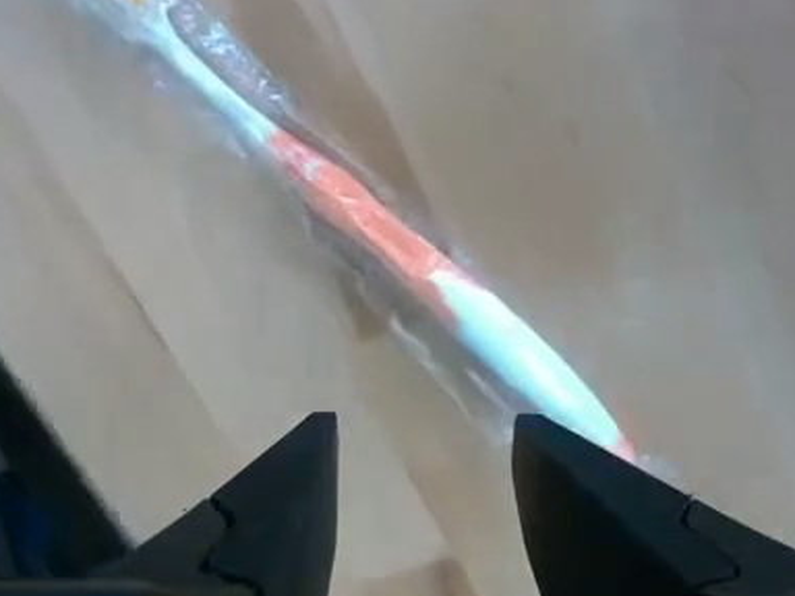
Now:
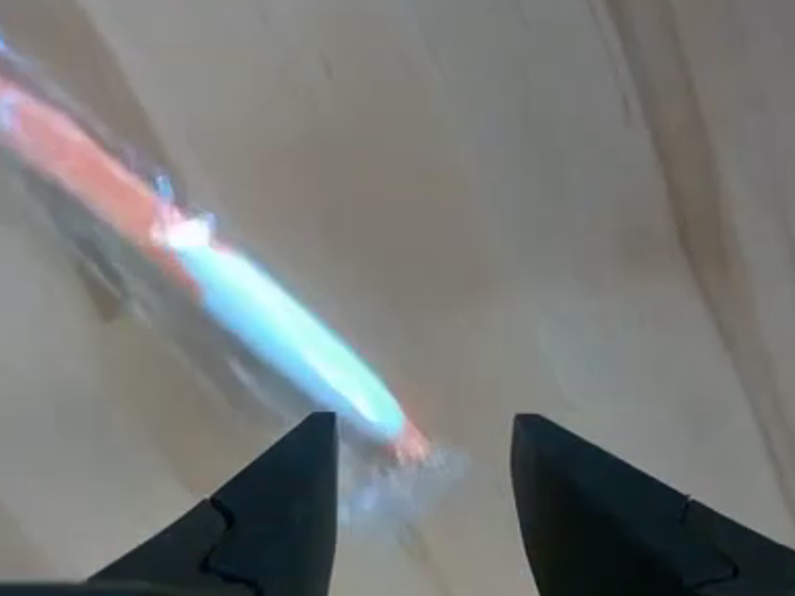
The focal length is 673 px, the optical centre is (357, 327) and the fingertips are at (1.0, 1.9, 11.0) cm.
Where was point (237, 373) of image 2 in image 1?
[479, 386]
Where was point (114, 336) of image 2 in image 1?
[371, 350]
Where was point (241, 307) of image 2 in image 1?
[493, 339]
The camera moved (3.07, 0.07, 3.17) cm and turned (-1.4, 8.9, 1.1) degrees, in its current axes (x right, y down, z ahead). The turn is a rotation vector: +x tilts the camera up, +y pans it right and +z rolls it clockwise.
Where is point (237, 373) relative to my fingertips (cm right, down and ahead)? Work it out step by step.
Match in image 1: (479, 386)
Lens distortion: small
With the camera's turn undone = (479, 386) rotated by (1.4, -8.9, -1.1) degrees = (374, 367)
Shift in x = 374 - 237 = 137 px
Pixels from centre = 374 - 357 = 17 px
Depth = (focal length · move right - pixels from centre · move ahead) / shift = (673 · 3.07 - 17 · 3.17) / 137 = (2066.11 - 53.89) / 137 = 2012.22 / 137 = 14.7 cm
Right of the camera = (x - centre x) · depth / focal length = (237 - 357) · 14.7 / 673 = -2.6 cm
Down from the camera = (y - centre y) · depth / focal length = (373 - 327) · 14.7 / 673 = 1.0 cm
From the fingertips = (right, down, depth) - fingertips = (-2.6, 1.0, 14.7) - (1.0, 1.9, 11.0) = (-3.6, -0.9, 3.7) cm
Would the fingertips close on that exact spot? no
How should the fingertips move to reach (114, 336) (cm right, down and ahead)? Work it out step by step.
Match in image 1: (371, 350)
Lens distortion: small
With the camera's turn undone = (371, 350) rotated by (1.4, -8.9, -1.1) degrees = (266, 334)
Shift in x = 266 - 114 = 152 px
Pixels from centre = 266 - 357 = -91 px
Depth = (focal length · move right - pixels from centre · move ahead) / shift = (673 · 3.07 - (-91) · 3.17) / 152 = (2066.11 - (-288.47)) / 152 = 2354.58 / 152 = 15.5 cm
Right of the camera = (x - centre x) · depth / focal length = (114 - 357) · 15.5 / 673 = -5.6 cm
Down from the camera = (y - centre y) · depth / focal length = (336 - 327) · 15.5 / 673 = 0.2 cm
From the fingertips = (right, down, depth) - fingertips = (-5.6, 0.2, 15.5) - (1.0, 1.9, 11.0) = (-6.6, -1.7, 4.5) cm
Would the fingertips close on that exact spot? no
